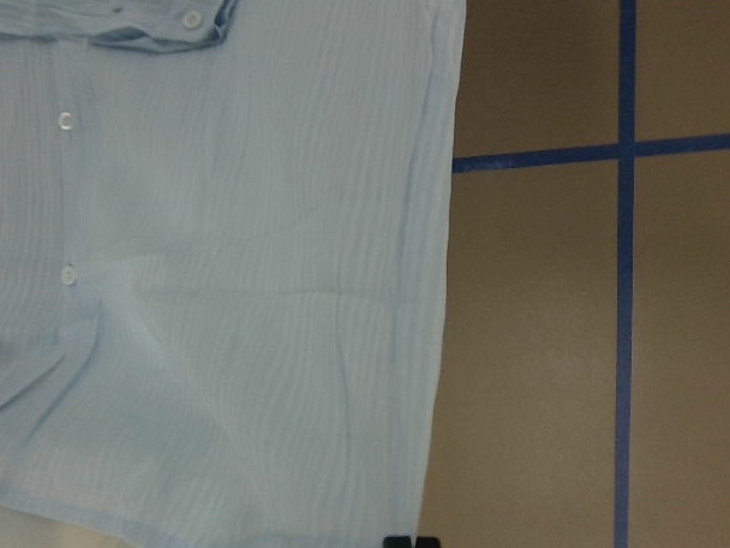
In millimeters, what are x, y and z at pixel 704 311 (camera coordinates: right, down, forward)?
(226, 25, 369)

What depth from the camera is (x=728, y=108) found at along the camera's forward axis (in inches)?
13.64

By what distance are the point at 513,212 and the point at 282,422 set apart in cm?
20.5

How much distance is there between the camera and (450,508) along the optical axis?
0.422m

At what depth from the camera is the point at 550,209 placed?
14.63 inches

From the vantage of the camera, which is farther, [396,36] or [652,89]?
[652,89]

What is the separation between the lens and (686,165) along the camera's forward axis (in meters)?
0.354

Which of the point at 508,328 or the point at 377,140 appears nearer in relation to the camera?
the point at 377,140

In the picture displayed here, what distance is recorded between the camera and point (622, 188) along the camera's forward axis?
0.364 metres

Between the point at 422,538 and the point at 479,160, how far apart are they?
10.39 inches

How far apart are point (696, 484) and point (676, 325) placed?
0.118 m

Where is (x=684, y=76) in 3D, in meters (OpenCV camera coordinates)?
(0.200, -0.124, 0.346)

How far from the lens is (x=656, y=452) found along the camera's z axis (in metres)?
0.391

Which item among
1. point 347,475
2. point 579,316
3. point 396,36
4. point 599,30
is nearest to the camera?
point 347,475

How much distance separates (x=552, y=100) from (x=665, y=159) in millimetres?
81

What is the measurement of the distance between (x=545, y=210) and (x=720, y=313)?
0.439 ft

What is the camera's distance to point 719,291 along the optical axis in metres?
0.366

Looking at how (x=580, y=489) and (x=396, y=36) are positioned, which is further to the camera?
(x=580, y=489)

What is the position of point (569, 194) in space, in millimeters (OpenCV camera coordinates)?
(136, -53, 368)

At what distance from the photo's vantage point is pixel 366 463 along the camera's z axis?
0.267 metres

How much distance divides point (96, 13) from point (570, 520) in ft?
1.502

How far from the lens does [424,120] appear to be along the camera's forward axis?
11.21 inches

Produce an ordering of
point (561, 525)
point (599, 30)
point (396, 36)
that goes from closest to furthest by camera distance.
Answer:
point (396, 36) → point (599, 30) → point (561, 525)
